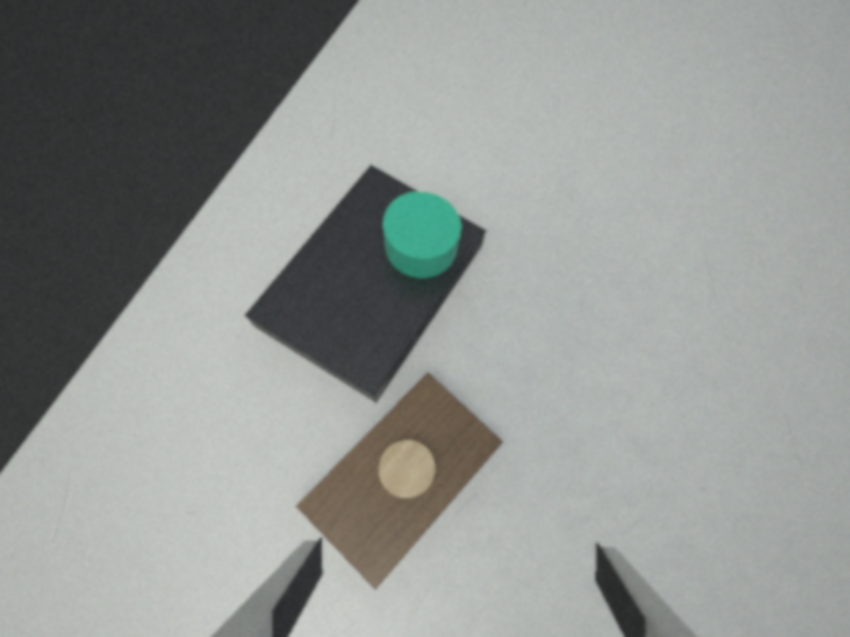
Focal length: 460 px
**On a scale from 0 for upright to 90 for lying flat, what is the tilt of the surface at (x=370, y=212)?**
90°

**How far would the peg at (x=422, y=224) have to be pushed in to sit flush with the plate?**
2.6 centimetres

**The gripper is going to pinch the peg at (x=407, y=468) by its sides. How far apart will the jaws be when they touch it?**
3.3 centimetres

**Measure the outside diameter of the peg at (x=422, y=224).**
4.9 centimetres

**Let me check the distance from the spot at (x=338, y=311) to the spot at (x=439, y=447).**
10.8 centimetres

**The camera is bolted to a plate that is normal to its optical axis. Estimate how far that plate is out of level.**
22°

